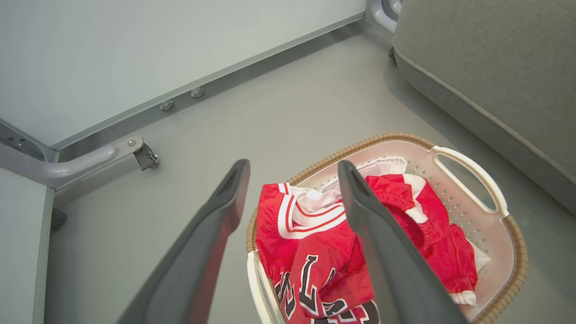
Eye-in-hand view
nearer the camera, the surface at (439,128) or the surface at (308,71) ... the surface at (439,128)
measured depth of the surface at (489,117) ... 35.9 centimetres
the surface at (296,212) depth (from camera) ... 29.9 centimetres
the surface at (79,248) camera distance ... 44.2 centimetres
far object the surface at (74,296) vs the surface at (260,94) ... the surface at (260,94)
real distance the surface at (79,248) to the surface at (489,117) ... 83.4 centimetres
